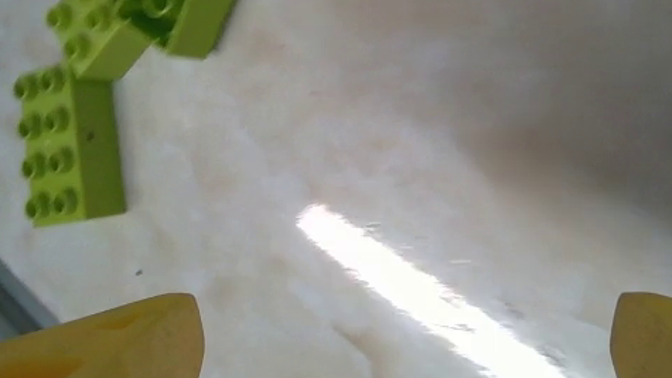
The lime brick at pixel x=68, y=125 is located 182 mm from the end effector's fingertips.
